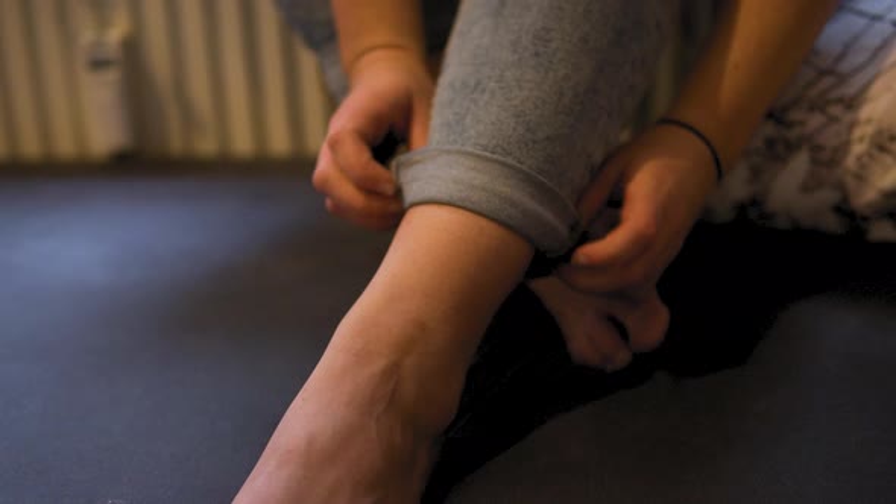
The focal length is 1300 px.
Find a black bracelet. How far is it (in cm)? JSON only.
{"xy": [702, 138], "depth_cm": 94.1}
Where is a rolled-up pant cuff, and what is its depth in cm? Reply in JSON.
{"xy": [489, 193], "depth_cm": 82.2}
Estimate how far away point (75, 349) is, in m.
1.06
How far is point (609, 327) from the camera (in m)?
0.95
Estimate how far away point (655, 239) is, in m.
0.89
